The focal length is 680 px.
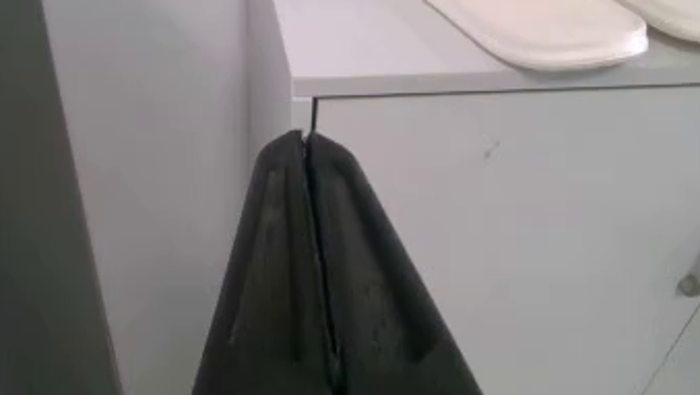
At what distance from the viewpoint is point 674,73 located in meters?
0.36

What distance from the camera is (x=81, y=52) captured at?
579 mm

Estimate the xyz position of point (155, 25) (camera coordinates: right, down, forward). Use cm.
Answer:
(-17.3, -15.2, 58.0)

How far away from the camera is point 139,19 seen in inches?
22.55

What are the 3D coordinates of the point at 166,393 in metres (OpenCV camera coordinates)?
(-0.261, 0.278, 0.932)

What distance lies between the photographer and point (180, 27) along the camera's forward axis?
1.921ft

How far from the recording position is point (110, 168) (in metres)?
0.67

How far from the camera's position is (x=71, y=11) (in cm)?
55.5

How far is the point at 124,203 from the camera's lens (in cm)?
69.8

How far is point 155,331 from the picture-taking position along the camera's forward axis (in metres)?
0.84

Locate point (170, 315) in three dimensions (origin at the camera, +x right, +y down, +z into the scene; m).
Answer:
(-0.226, 0.148, 0.828)

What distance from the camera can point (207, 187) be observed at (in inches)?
27.70
